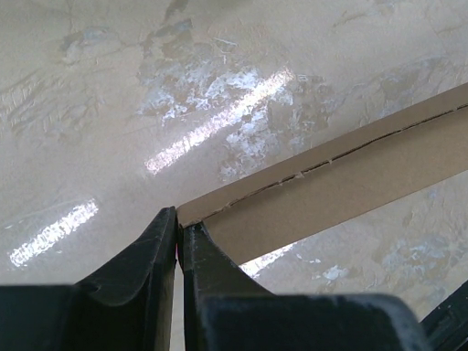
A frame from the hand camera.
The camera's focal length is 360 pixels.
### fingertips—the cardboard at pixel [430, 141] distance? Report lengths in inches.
around 5 inches

